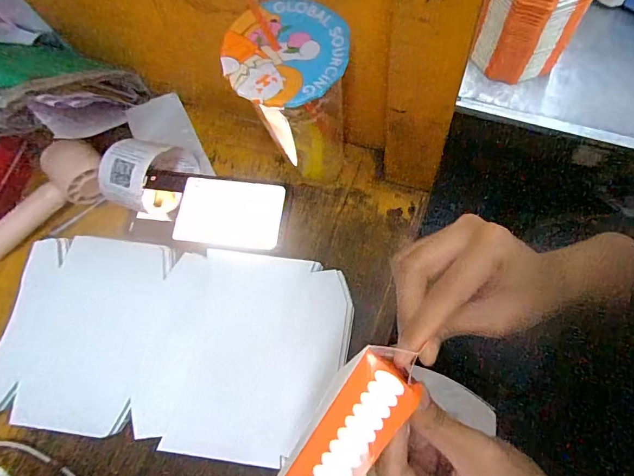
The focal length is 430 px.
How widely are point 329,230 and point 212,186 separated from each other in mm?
134

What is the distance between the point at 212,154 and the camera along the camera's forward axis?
491 mm

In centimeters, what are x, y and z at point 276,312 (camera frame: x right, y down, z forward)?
(-3.9, 7.2, 41.8)

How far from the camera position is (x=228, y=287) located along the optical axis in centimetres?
42.7

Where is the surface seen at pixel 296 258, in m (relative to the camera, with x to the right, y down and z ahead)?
(-0.019, 0.020, 0.429)

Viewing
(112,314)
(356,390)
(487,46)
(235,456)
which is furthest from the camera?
(487,46)

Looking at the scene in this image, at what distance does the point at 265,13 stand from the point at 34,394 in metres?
0.391

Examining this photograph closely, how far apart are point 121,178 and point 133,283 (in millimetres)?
103

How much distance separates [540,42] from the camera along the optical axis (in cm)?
43.6

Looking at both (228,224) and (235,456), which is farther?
(228,224)

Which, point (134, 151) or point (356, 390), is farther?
point (134, 151)

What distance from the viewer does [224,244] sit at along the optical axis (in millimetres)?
441

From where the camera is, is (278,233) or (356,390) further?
(278,233)

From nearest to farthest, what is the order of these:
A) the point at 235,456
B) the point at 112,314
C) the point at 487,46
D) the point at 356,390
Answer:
the point at 356,390 → the point at 235,456 → the point at 112,314 → the point at 487,46

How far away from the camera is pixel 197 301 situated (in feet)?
1.404

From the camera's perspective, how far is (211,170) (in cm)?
48.4

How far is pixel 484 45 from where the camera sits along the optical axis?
482 mm

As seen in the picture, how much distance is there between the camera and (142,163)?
434mm

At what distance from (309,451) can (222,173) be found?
0.347m

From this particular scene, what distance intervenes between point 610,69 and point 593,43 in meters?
0.043

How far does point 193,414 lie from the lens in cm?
39.5

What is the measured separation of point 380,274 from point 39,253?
1.127 feet

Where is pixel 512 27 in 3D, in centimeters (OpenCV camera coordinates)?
(20.4, -22.0, 42.7)
